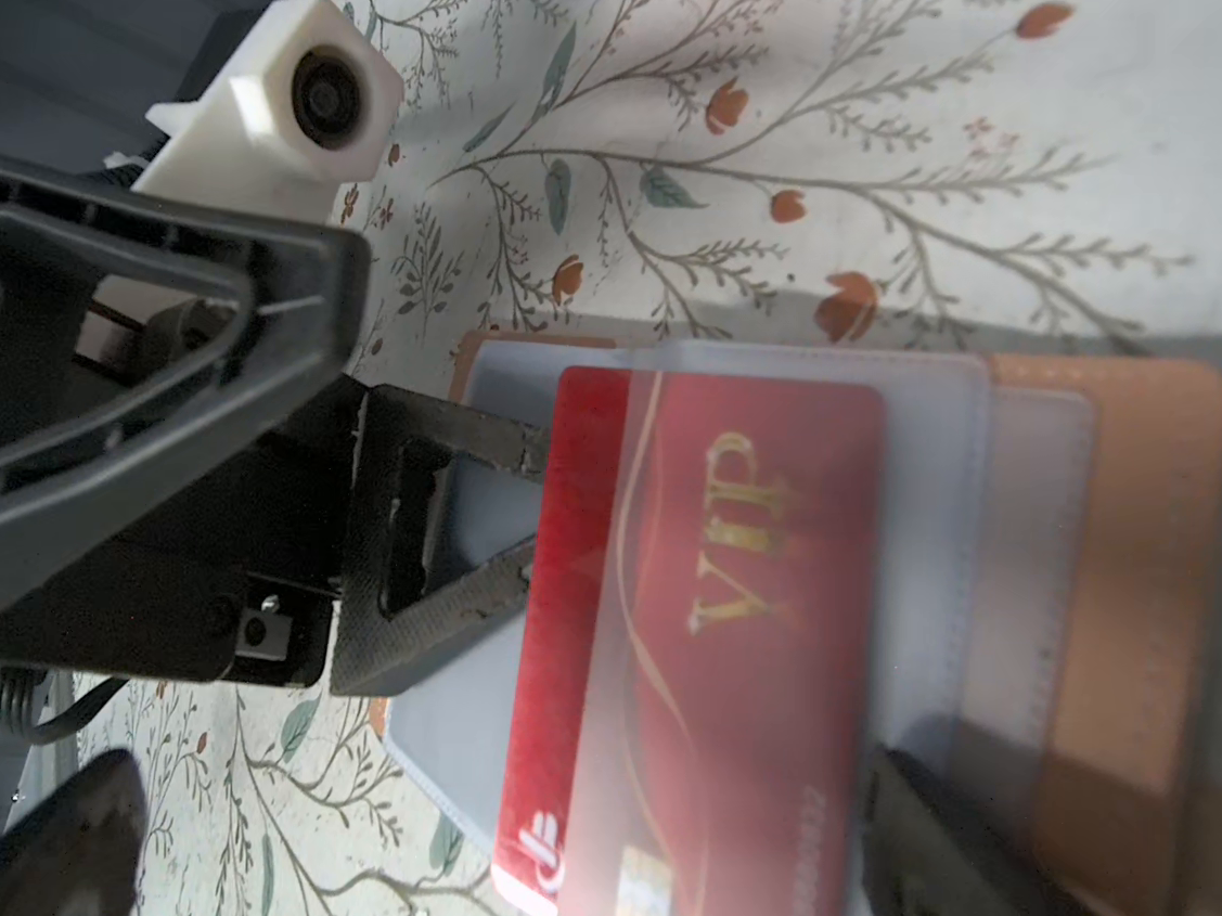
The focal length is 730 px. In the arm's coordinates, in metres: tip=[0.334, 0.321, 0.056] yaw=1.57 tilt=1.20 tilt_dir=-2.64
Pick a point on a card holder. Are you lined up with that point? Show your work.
Card holder: at (1137, 552)
Where the gripper would land if lowered straight down: (650, 792)
Error right in the image ~ 0.066 m
Error up in the image ~ 0.021 m
Image right, in the arm's axes = (cos(yaw), sin(yaw)) = (cos(1.57), sin(1.57)) = (0.001, 1.000)
Image up, in the arm's axes = (-sin(yaw), cos(yaw)) = (-1.000, 0.001)
Move = error right * image right + error up * image up = 0.066 * (0.001, 1.000) + 0.021 * (-1.000, 0.001) = (-0.021, 0.066) m
Target = tip + move = (0.334, 0.321) + (-0.021, 0.066) = (0.313, 0.387) m
Length of the move = sqrt((-0.021)**2 + 0.066**2) = 0.069 m
Lined up (within 0.02 m)? 0.069 >= 0.02, so no
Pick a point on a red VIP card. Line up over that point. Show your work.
Red VIP card: at (720, 644)
Where the gripper would land if lowered straight down: (650, 792)
Error right in the image ~ 0.016 m
Error up in the image ~ 0.018 m
Image right, in the arm's axes = (cos(yaw), sin(yaw)) = (cos(1.57), sin(1.57)) = (0.001, 1.000)
Image up, in the arm's axes = (-sin(yaw), cos(yaw)) = (-1.000, 0.001)
Move = error right * image right + error up * image up = 0.016 * (0.001, 1.000) + 0.018 * (-1.000, 0.001) = (-0.018, 0.016) m
Target = tip + move = (0.334, 0.321) + (-0.018, 0.016) = (0.316, 0.337) m
Length of the move = sqrt((-0.018)**2 + 0.016**2) = 0.024 m
Lined up already (within 0.02 m)? 0.024 >= 0.02, so no
